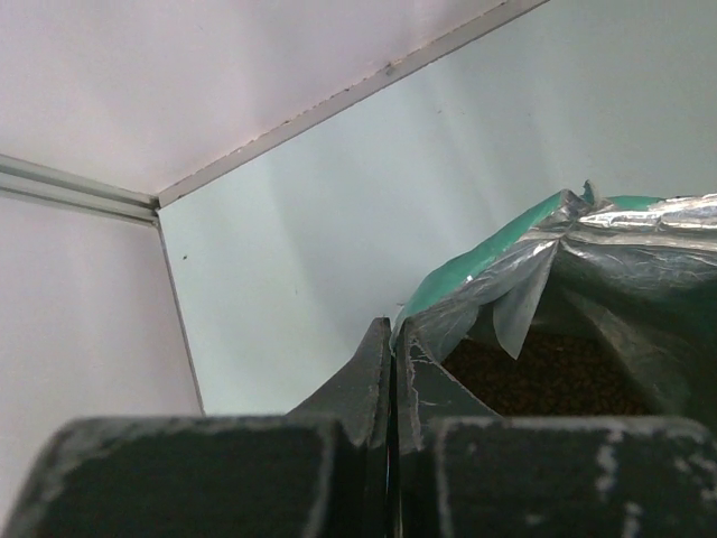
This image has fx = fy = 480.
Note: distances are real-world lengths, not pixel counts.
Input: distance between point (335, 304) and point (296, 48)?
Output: Approx. 26.2 cm
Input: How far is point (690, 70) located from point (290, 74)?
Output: Approx. 38.4 cm
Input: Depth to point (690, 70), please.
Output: Approx. 40.1 cm
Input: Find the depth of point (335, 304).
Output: Approx. 53.1 cm
